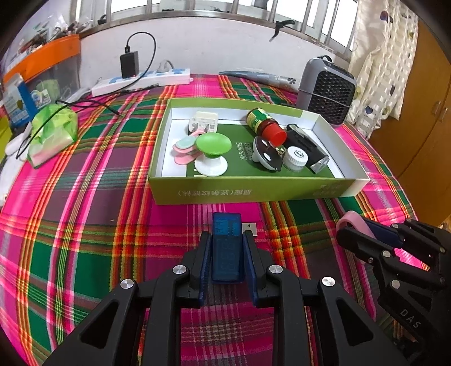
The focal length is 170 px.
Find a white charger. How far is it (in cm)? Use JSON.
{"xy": [203, 121], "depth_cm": 18.4}
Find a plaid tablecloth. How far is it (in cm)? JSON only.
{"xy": [84, 225], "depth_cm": 11.7}
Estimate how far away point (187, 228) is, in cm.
13.4
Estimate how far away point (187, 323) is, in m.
0.090
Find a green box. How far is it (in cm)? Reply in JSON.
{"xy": [253, 192], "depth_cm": 14.4}
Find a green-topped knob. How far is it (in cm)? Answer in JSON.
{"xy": [213, 146], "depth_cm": 15.1}
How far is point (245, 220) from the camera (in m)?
0.145
